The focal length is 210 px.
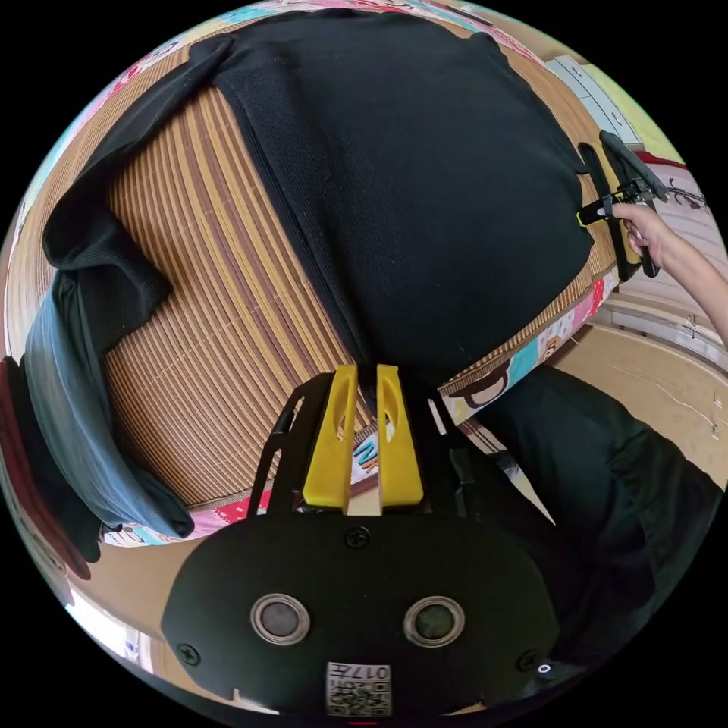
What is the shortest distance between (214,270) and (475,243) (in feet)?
0.643

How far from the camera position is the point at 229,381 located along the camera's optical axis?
0.488 feet

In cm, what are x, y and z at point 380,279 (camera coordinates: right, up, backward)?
(0.9, 6.2, -13.5)

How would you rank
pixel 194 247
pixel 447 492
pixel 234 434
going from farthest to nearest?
pixel 234 434, pixel 194 247, pixel 447 492

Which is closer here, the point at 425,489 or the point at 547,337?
the point at 425,489

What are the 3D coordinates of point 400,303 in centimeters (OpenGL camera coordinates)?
(2.4, 4.8, -14.4)

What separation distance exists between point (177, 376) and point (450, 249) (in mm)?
240

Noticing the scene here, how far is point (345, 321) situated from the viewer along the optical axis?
137 mm

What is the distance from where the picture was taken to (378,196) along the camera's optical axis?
11.4cm

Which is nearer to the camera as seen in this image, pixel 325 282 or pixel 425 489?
pixel 425 489

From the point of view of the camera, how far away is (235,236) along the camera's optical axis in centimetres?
11.1

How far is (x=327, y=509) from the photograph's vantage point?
5.9cm

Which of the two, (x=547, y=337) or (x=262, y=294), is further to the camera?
(x=547, y=337)

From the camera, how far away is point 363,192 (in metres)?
0.111

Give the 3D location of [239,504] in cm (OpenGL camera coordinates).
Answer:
(-15.1, -15.7, -19.7)

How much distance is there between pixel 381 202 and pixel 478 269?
0.091 m

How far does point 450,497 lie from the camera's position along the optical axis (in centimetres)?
6.1

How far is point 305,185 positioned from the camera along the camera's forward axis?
100 mm

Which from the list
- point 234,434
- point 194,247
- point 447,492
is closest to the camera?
point 447,492

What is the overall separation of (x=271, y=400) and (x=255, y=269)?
0.100m

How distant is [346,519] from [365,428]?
13.2 cm

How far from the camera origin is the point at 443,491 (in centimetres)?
6.2

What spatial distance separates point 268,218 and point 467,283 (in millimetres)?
153
